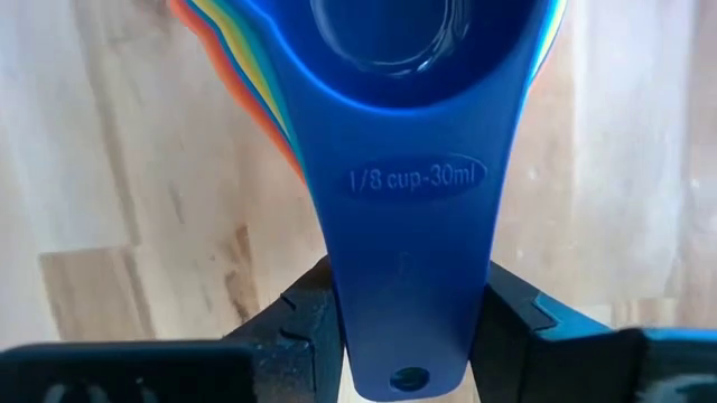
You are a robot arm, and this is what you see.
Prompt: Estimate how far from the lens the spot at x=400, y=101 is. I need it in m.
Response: about 0.066 m

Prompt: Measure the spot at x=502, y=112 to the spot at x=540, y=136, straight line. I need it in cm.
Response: about 8.8 cm

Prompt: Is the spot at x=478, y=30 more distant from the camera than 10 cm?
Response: nope

